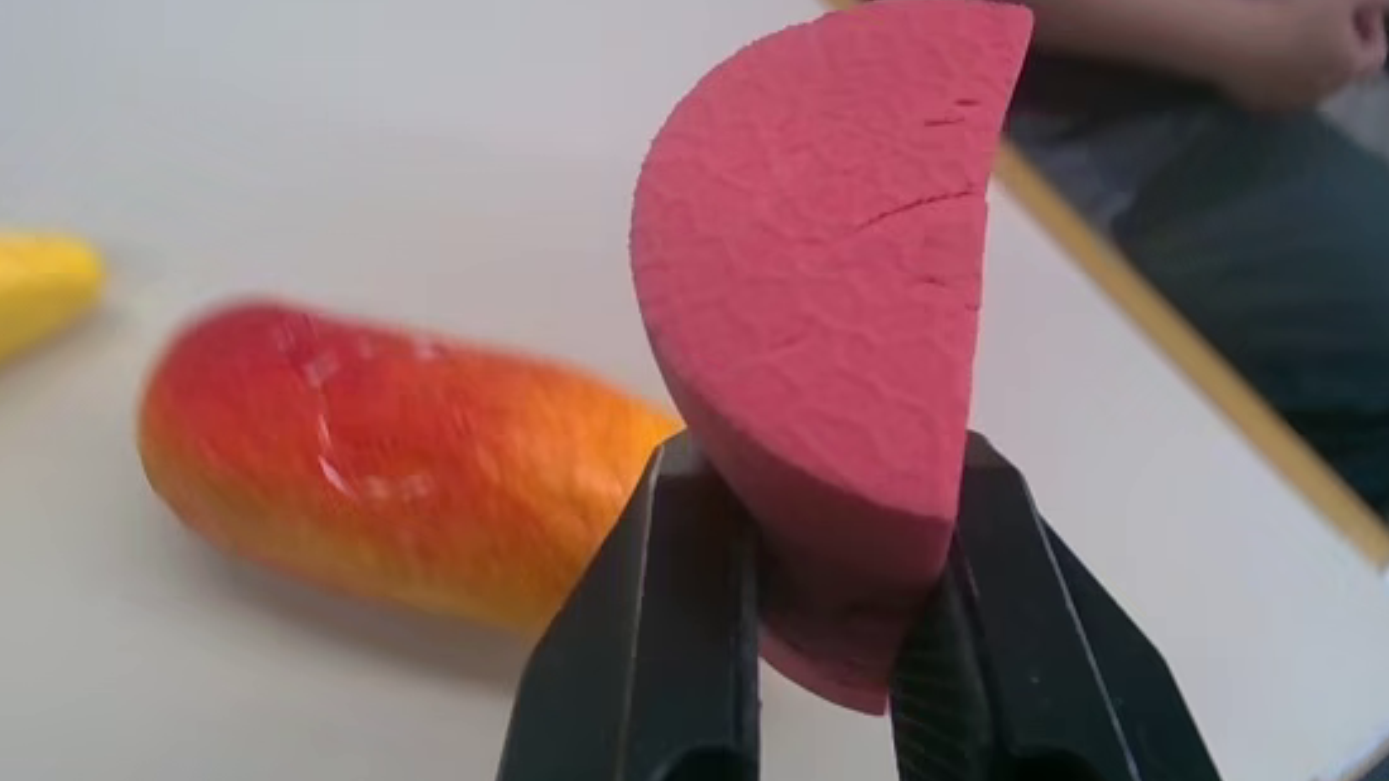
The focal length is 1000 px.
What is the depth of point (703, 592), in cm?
6.4
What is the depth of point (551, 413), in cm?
18.4
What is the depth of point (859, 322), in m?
0.07
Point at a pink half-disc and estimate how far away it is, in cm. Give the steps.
Position in the image: (824, 319)
Endpoints: (641, 313), (973, 364)
Size in the image = √((973 − 641)² + (364 − 313)²) = 336 px
True size ≈ 2.3 cm
Distance = focal length × true size / size in the image = 1000 × 2.3 / 336 = 6.8 cm
